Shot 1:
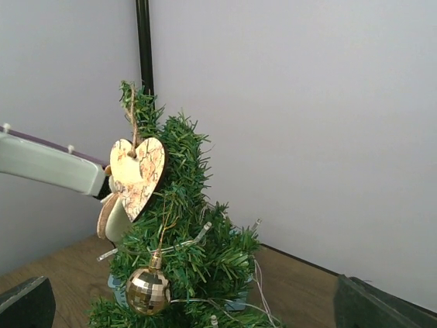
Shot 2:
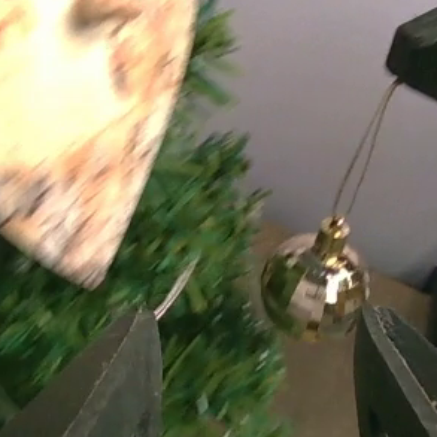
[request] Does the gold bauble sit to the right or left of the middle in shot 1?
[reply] left
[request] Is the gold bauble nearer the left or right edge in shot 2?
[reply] right
